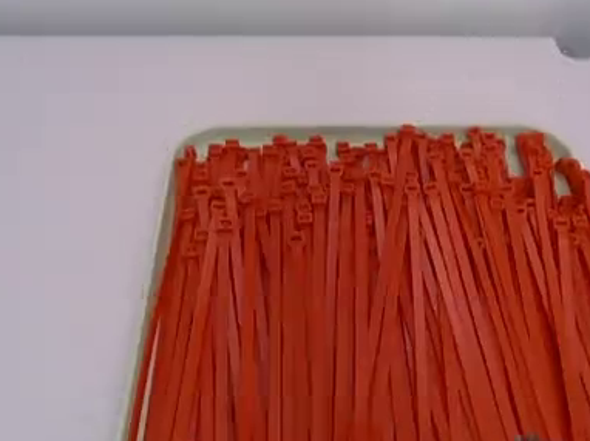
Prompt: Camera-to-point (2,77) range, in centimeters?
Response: About 47.5 cm from the camera.

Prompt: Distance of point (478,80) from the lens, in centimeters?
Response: The depth is 46.5 cm.

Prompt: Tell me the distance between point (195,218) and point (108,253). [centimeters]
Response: Best guess: 5.3 cm.

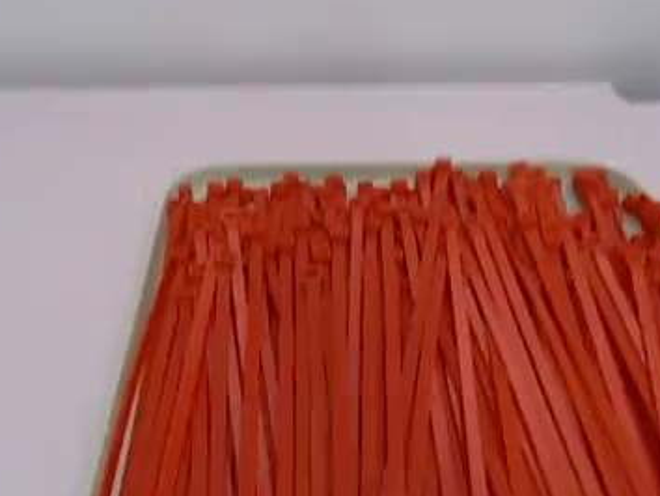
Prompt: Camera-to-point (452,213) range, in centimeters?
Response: About 37.6 cm from the camera.

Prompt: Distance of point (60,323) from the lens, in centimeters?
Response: The depth is 33.3 cm.

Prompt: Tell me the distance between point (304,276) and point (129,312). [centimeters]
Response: Best guess: 8.2 cm.

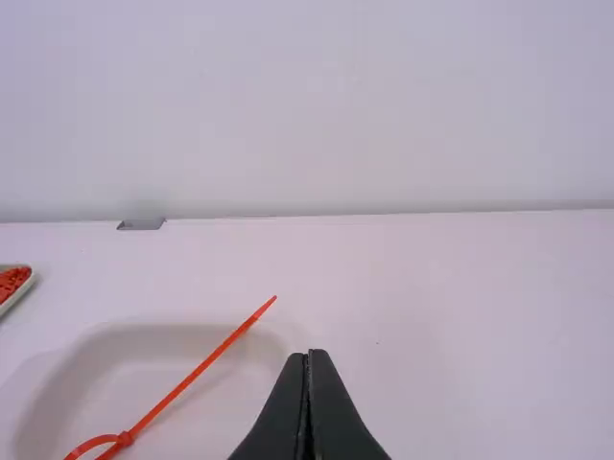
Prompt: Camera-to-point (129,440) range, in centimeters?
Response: About 27.2 cm from the camera.

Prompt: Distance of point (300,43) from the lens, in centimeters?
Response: The depth is 48.2 cm.

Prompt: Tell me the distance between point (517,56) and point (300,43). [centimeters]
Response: Best guess: 28.8 cm.

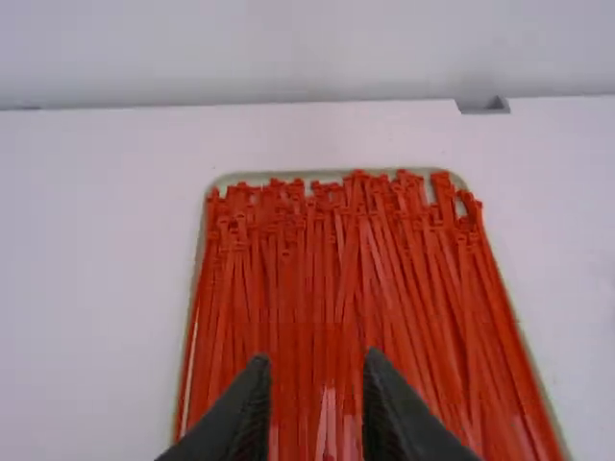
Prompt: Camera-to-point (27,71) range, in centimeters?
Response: About 43.6 cm from the camera.

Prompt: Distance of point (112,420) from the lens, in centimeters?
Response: The depth is 25.5 cm.

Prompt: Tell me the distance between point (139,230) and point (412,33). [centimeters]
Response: Best guess: 36.8 cm.

